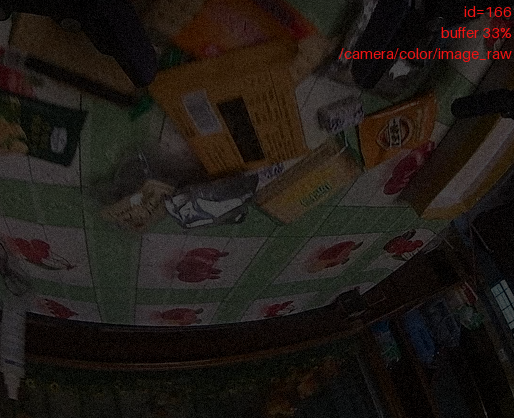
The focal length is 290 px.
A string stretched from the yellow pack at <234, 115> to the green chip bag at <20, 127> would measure 14.9 centimeters.
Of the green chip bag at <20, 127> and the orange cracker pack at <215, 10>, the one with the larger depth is the green chip bag.
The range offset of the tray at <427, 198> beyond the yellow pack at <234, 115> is 15.1 centimeters.
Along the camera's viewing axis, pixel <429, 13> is 5.8 centimeters out.
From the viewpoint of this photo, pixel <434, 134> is 27.6 centimeters away.
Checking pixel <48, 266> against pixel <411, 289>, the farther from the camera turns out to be pixel <411, 289>.
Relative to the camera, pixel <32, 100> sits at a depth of 13.8 centimeters.
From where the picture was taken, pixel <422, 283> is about 149.5 centimeters away.
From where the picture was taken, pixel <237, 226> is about 30.8 centimeters away.
